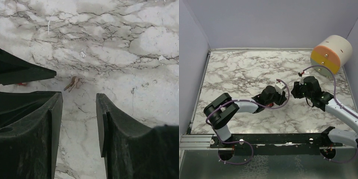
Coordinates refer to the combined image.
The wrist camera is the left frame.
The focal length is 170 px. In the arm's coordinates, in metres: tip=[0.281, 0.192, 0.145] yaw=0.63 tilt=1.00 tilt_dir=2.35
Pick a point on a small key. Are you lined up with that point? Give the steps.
Small key: pixel (72, 83)
Where the gripper would land, going straight down: (99, 94)
Gap right in the image ≈ -0.044 m
Gap up in the image ≈ 0.019 m
Image right, in the arm's axes = (cos(yaw), sin(yaw)) = (cos(0.63), sin(0.63)) = (0.808, 0.589)
Image up, in the arm's axes = (-sin(yaw), cos(yaw)) = (-0.589, 0.808)
Move = gap right × image right + gap up × image up = -0.044 × (0.808, 0.589) + 0.019 × (-0.589, 0.808) = (-0.047, -0.011) m
Target = tip + move = (0.281, 0.192) + (-0.047, -0.011) = (0.234, 0.181) m
Length of the move = √((-0.047)² + (-0.011)²) = 0.048 m
Lined up (within 0.02 m)? 0.048 ≥ 0.02, so no
